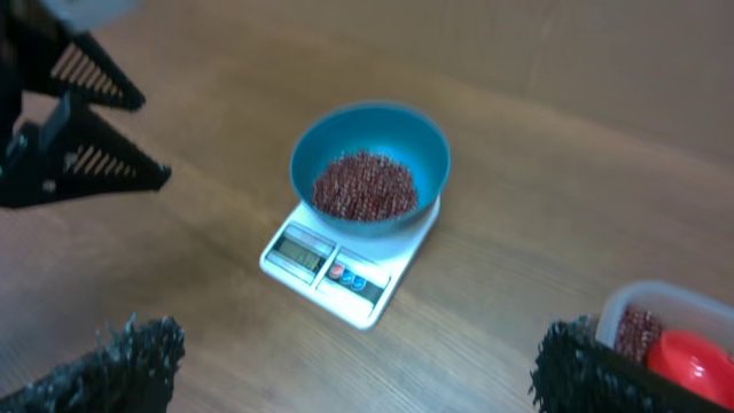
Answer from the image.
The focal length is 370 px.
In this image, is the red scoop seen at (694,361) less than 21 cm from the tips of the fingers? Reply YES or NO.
NO
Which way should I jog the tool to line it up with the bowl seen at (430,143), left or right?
right
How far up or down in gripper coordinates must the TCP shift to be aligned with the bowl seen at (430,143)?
4.0 cm down
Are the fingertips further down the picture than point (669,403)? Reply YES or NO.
NO
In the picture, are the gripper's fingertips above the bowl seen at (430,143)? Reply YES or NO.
NO
